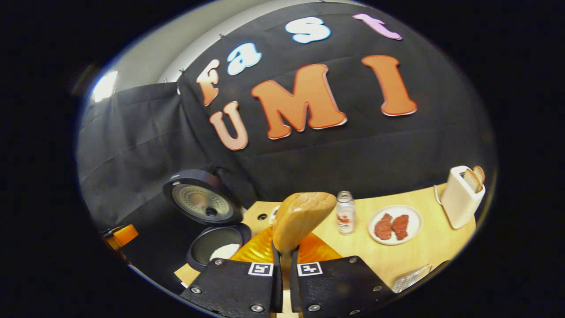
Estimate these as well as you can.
Less than 10 inches between the lens and the small bottle seen at (345,213)? Answer yes or no. Answer: no
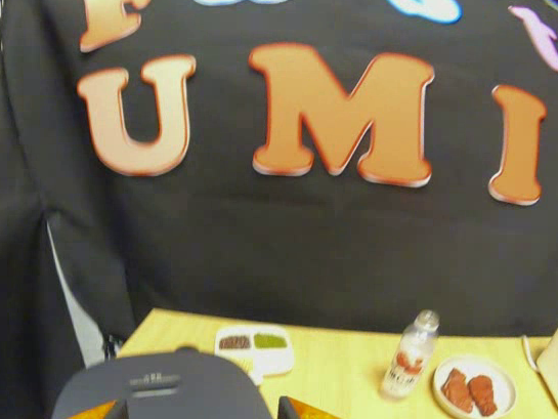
Less than 10 inches between the lens and the point at (401,200)? Answer yes or no. Answer: no
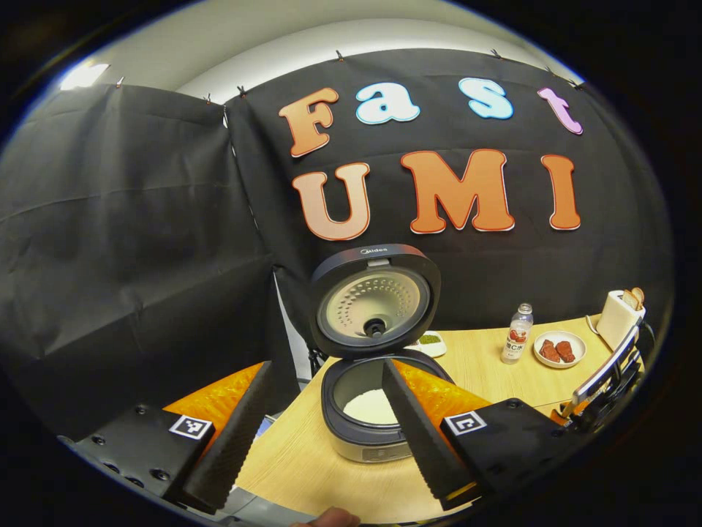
Less than 7.8 inches between the lens and the lid seen at (374,300)? Answer yes or no. Answer: no
